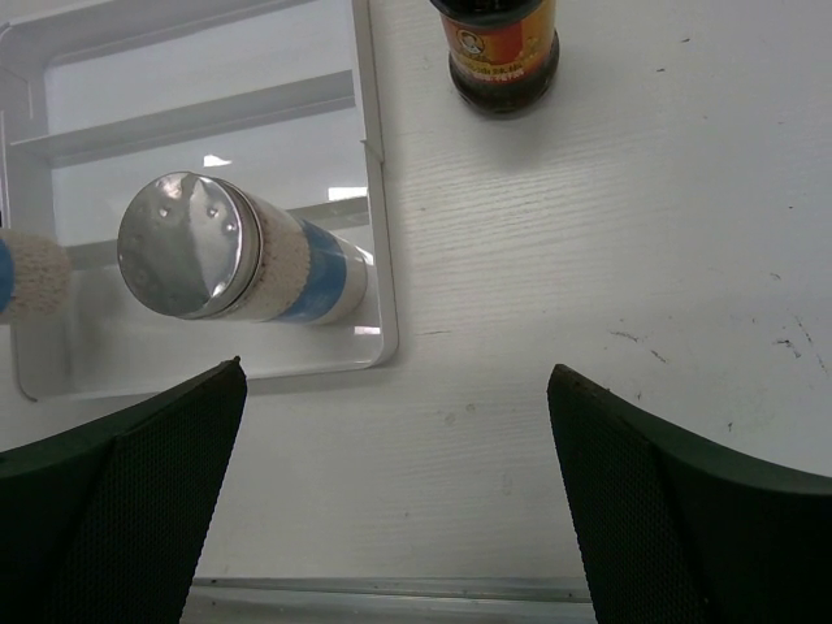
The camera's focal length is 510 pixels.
Prompt: how far is the red-lidded jar in front of gripper along the direction its pointing
Report lengths in inches. A rough figure will do. Don't use digits.
Response: Seven inches

Prompt: how far is the tray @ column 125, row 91 in front of gripper along the direction its pointing
Report lengths in inches. A rough figure will do. Don't use digits.
Response: Eleven inches

Prompt: Tell me whether the tray sits left of the fingers.
Response: Yep

Prompt: The gripper must shift which way to line up with the red-lidded jar, left or right?
Response: Right

